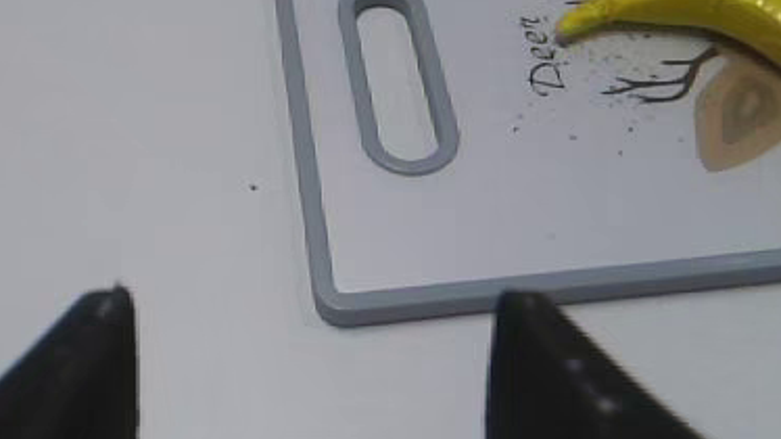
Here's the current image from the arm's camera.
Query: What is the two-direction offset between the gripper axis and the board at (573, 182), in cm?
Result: Right by 10.6 centimeters, down by 10.0 centimeters
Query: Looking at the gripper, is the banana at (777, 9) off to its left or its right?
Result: Right
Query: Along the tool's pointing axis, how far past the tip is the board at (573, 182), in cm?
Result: Approximately 26.4 centimeters
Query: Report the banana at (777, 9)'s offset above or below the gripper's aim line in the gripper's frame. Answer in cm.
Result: Down by 4.1 centimeters
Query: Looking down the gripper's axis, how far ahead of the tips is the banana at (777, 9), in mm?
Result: Approximately 303 millimeters
